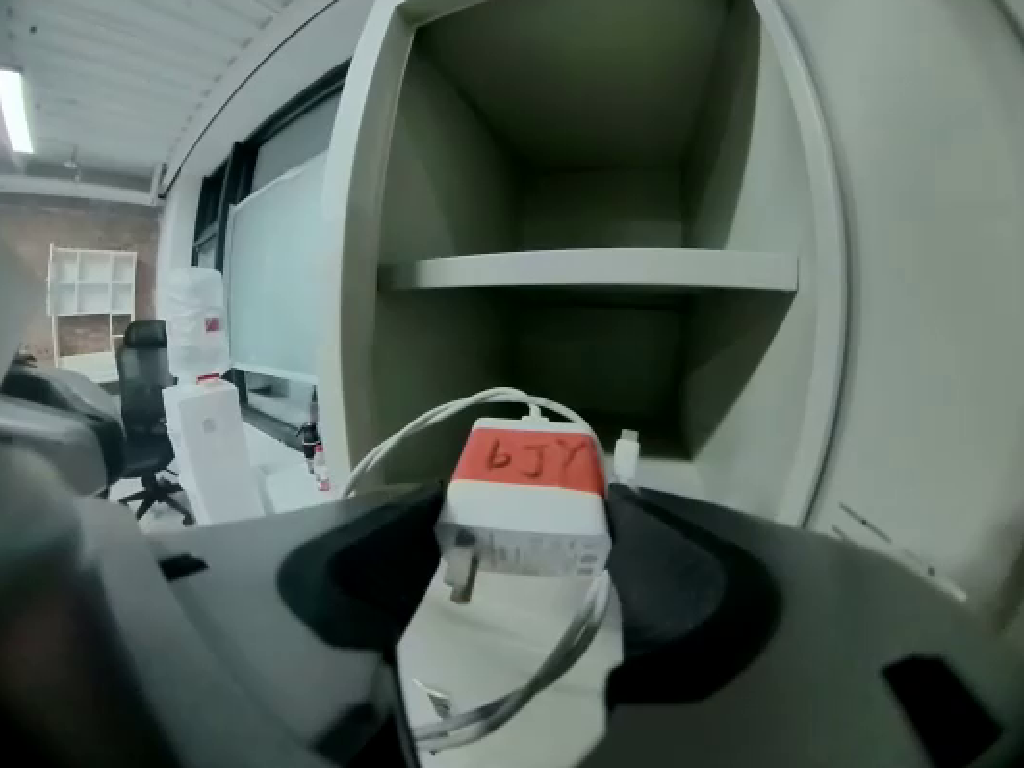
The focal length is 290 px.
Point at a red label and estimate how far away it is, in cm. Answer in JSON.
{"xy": [495, 455], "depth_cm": 10.2}
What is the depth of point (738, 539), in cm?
4.3
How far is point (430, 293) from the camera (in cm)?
28.2
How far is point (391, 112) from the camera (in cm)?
16.5
